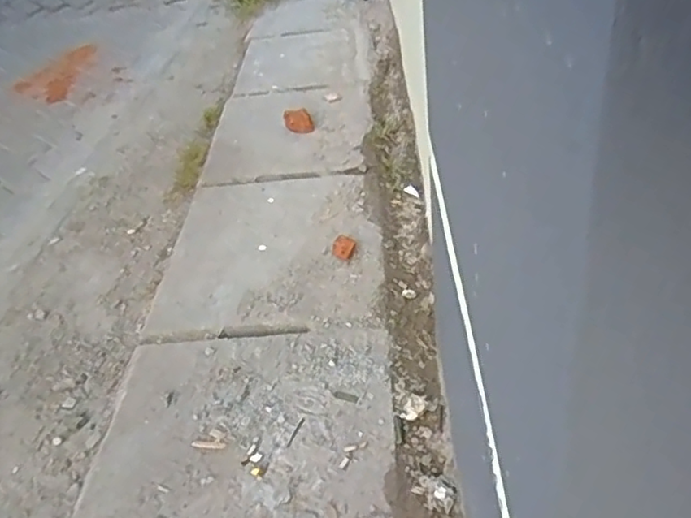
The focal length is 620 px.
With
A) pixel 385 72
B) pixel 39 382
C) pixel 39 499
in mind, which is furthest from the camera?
pixel 385 72

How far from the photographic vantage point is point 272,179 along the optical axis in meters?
1.652

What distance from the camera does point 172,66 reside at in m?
2.458

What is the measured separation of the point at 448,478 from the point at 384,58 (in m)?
1.647

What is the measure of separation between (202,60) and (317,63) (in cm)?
51.8

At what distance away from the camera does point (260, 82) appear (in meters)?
2.144

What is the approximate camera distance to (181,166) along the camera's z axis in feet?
5.894

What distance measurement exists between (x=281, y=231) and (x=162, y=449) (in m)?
0.611

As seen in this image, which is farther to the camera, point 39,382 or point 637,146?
point 39,382

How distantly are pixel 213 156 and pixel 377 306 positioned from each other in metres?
0.806

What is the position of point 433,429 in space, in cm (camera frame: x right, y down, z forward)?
(14.3, 27.7, 100.4)

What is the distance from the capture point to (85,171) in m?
1.843

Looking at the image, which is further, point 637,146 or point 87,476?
point 87,476

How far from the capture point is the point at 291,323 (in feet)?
4.005

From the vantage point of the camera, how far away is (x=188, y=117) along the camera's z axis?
2.068 meters

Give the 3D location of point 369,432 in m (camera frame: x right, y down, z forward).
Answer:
(0.039, 0.283, 1.013)

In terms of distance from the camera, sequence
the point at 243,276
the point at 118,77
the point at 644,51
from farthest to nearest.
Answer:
1. the point at 118,77
2. the point at 243,276
3. the point at 644,51

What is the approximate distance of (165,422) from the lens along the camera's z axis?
105.9 cm

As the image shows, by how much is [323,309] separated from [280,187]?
49.1 cm

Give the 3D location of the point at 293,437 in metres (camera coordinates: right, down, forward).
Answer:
(-0.084, 0.291, 1.015)

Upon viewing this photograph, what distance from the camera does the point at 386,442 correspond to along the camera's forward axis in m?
0.995

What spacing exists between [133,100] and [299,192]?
0.993 m

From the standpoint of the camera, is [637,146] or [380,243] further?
[380,243]
